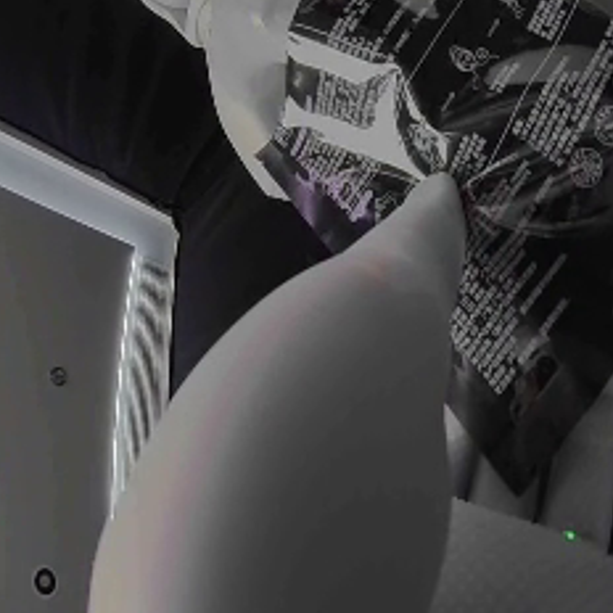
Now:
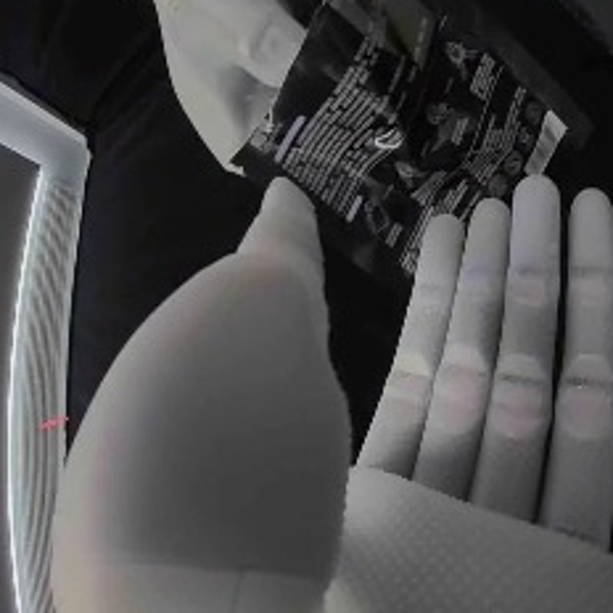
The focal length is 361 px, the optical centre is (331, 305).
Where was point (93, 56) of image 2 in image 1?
[174, 144]
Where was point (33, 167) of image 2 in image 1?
[127, 249]
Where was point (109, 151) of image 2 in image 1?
[195, 229]
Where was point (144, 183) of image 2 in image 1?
[231, 251]
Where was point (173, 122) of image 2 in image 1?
[253, 192]
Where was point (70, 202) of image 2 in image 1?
[162, 278]
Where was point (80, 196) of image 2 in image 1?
[172, 273]
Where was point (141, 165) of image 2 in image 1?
[227, 235]
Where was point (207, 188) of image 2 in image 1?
[291, 246]
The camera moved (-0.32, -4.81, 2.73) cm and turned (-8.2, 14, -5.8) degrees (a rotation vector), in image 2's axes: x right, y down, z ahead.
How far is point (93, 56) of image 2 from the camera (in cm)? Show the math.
Match in image 1: (174, 144)
Lens distortion: too large to triangulate
Depth by eye ≈ 103.6 cm
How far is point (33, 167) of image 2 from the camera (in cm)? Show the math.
Match in image 1: (127, 249)
Lens distortion: too large to triangulate
Depth by eye ≈ 106.3 cm
